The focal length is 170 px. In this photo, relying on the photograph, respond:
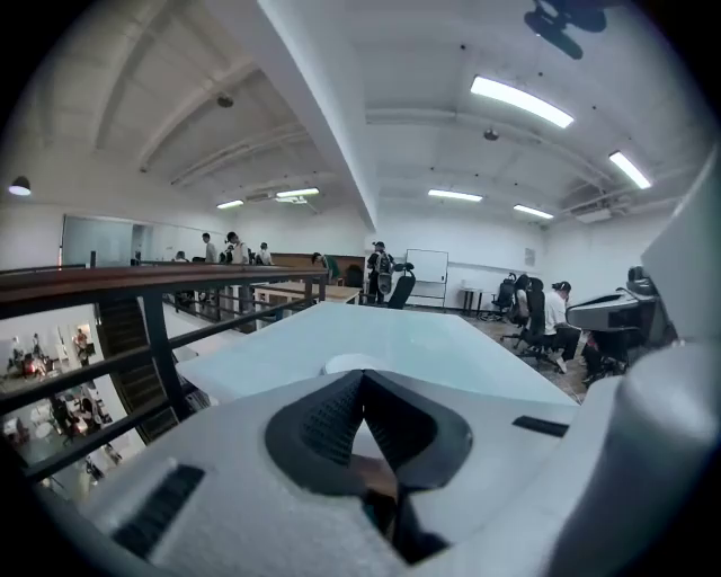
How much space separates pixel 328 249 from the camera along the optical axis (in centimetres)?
541.8

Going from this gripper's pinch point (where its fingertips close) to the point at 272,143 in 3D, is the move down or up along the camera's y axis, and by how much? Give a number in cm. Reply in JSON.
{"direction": "up", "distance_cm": 292.1}

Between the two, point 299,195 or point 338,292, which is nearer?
point 338,292

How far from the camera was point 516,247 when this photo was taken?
426.2 cm

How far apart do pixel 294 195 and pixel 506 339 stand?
6.052 metres

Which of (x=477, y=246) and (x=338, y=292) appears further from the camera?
(x=477, y=246)

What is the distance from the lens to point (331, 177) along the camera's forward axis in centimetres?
401.5

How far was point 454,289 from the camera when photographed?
186.41 inches

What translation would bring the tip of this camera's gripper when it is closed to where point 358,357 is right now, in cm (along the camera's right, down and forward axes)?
(-1.2, 14.5, 34.7)

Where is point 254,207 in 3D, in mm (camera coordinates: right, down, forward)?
(-4052, -3037, 5539)

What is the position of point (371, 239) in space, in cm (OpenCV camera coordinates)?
(32.7, -144.6, 501.0)

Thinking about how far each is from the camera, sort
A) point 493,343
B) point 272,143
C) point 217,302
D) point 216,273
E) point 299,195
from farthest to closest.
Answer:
point 299,195, point 272,143, point 217,302, point 493,343, point 216,273

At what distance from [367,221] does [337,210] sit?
1960mm

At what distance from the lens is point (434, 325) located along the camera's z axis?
83.6 centimetres

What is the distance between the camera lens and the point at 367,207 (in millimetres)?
2997

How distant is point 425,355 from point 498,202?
5771 millimetres

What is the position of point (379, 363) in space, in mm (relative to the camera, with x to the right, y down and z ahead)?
(51, 208, 441)

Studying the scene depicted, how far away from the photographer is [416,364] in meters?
0.444

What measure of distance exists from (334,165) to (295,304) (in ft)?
5.130

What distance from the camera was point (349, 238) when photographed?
208.63 inches

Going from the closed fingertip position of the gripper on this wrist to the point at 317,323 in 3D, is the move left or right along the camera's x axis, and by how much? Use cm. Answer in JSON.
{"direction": "left", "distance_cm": 19.8}

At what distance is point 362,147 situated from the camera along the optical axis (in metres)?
2.108

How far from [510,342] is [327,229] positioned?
573.6 cm

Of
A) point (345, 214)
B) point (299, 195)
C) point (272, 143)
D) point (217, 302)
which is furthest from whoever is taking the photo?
point (345, 214)

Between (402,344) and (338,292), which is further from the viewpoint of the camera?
(338,292)

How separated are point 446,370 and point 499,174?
4.667m

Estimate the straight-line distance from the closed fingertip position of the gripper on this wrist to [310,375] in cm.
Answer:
32.1
